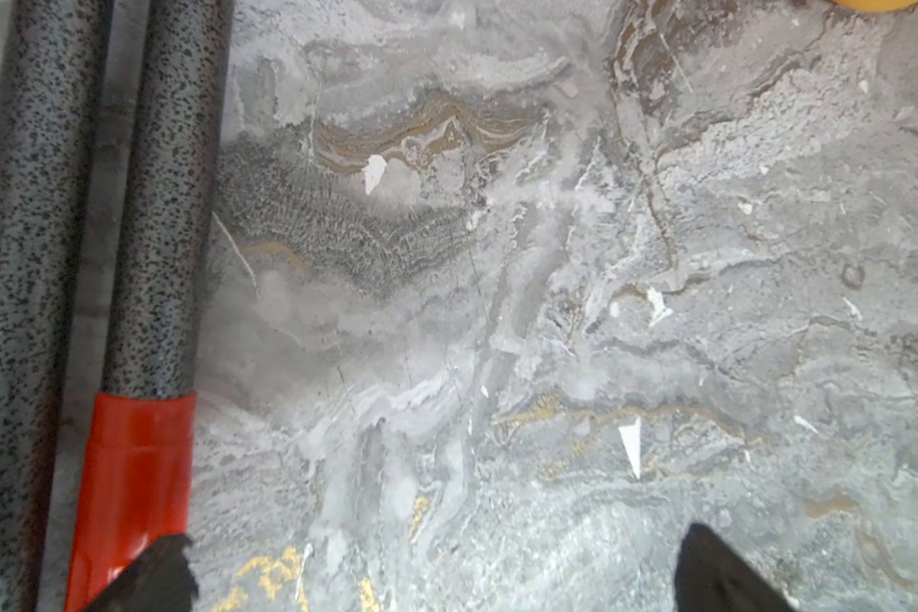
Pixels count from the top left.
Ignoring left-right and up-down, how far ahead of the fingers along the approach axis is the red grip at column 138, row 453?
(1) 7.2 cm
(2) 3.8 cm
(2) 3.8 cm
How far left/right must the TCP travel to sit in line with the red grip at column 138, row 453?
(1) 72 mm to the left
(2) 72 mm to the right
(1) 72 mm to the left
